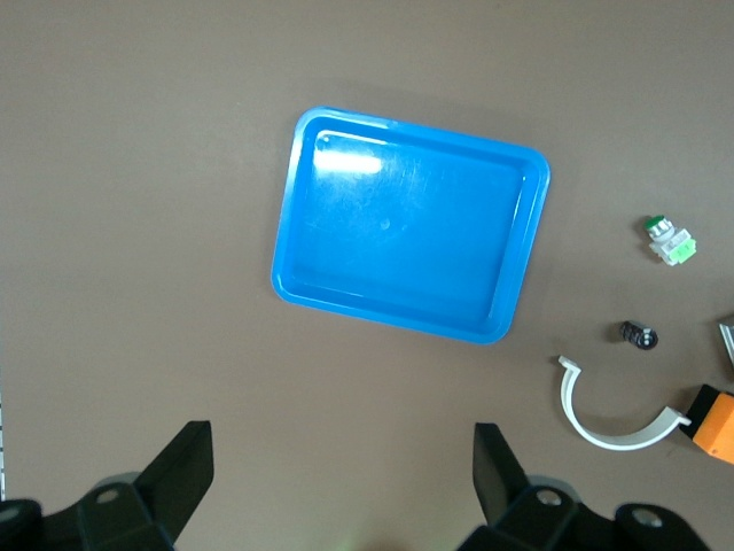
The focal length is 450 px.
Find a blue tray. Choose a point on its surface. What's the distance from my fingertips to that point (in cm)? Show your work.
Where the fingertips would meet: at (342, 448), depth ≈ 16.4 cm
Blue tray: at (408, 220), depth ≈ 61.2 cm
Forward = object depth - fingertip depth = 61.2 - 16.4 = 44.8 cm
Right of the fingertips ≈ 6.3 cm
Down from the fingertips ≈ -14.4 cm
Straight-line distance = √(forward² + right² + down²) = √(44.8² + 6.3² + (-14.4)²) = 47.5 cm
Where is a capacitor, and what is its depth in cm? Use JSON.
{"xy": [633, 332], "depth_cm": 58.5}
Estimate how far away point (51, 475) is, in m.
0.73
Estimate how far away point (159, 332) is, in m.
0.67
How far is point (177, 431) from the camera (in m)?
0.70
